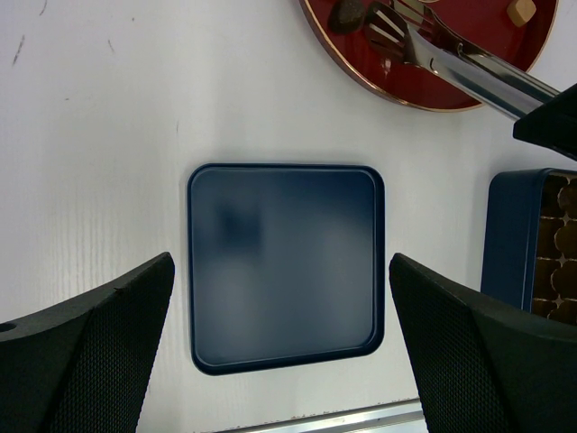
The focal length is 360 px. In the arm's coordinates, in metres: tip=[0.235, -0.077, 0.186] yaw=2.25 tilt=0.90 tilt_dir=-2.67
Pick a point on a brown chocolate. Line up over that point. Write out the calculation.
Brown chocolate: pixel (544, 290)
Going straight down, the gripper lands at: (232, 238)
Error right in the image ≈ 0.308 m
Error up in the image ≈ -0.055 m
Image right, in the arm's axes = (cos(yaw), sin(yaw)) = (cos(2.25), sin(2.25)) = (-0.628, 0.778)
Image up, in the arm's axes = (-sin(yaw), cos(yaw)) = (-0.778, -0.628)
Move = error right × image right + error up × image up = 0.308 × (-0.628, 0.778) + (-0.055) × (-0.778, -0.628) = (-0.151, 0.274) m
New position = tip + move = (0.235, -0.077) + (-0.151, 0.274) = (0.084, 0.197) m
Length of the move = √((-0.151)² + 0.274²) = 0.313 m
Lined up before the move (within 0.02 m)? 0.313 ≥ 0.02, so no
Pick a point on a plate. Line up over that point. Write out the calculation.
Plate: pixel (483, 23)
Going straight down, the gripper lands at: (232, 238)
Error right in the image ≈ 0.265 m
Error up in the image ≈ 0.228 m
Image right, in the arm's axes = (cos(yaw), sin(yaw)) = (cos(2.25), sin(2.25)) = (-0.628, 0.778)
Image up, in the arm's axes = (-sin(yaw), cos(yaw)) = (-0.778, -0.628)
Move = error right × image right + error up × image up = 0.265 × (-0.628, 0.778) + 0.228 × (-0.778, -0.628) = (-0.344, 0.063) m
New position = tip + move = (0.235, -0.077) + (-0.344, 0.063) = (-0.109, -0.014) m
Length of the move = √((-0.344)² + 0.063²) = 0.350 m
Lined up before the move (within 0.02 m)? 0.350 ≥ 0.02, so no
